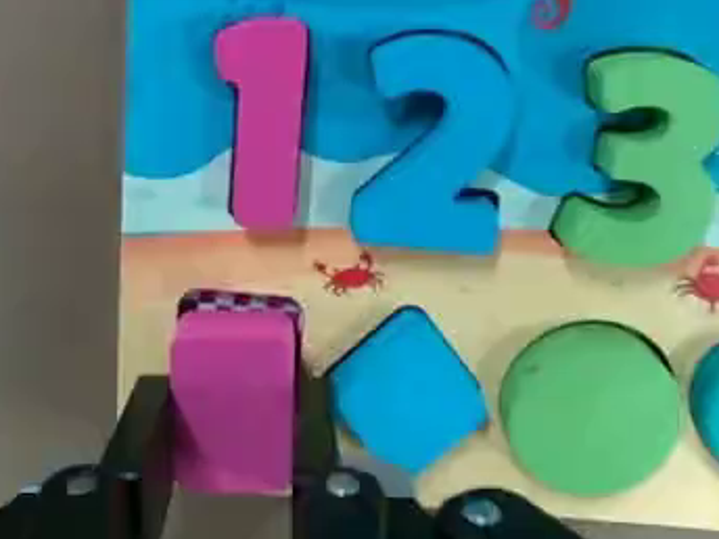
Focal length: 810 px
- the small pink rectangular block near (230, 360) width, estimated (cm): 2.1
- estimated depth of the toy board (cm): 13.7
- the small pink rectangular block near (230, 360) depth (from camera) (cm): 14.2
